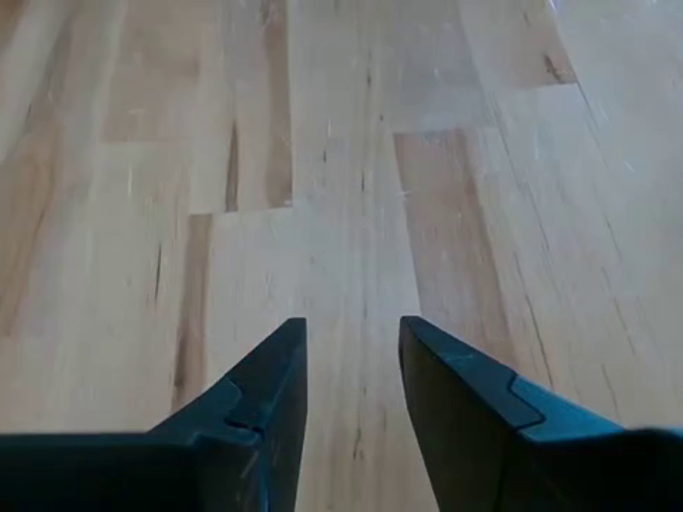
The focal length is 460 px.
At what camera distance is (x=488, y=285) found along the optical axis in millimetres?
171

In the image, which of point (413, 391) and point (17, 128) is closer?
point (413, 391)

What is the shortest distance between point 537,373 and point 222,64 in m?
0.193

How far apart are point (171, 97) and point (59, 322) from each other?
11.4 cm

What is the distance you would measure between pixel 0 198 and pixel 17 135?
35 millimetres

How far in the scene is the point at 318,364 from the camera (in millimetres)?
157

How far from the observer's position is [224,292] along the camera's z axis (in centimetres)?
16.9

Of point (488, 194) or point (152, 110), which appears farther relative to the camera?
point (152, 110)

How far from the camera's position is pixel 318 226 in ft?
0.595

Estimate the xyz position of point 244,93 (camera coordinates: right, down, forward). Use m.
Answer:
(-0.046, -0.076, 0.214)

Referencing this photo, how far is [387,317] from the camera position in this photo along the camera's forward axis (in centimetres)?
16.5

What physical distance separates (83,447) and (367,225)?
6.04 inches

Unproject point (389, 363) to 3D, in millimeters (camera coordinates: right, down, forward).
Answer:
(16, 37, 158)

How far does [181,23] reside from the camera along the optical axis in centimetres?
23.6

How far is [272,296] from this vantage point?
0.553 ft

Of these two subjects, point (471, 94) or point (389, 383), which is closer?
point (389, 383)

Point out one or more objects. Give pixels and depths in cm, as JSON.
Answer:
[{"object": "pale wooden table", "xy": [278, 171], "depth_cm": 19.3}]

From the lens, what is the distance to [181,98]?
0.213m
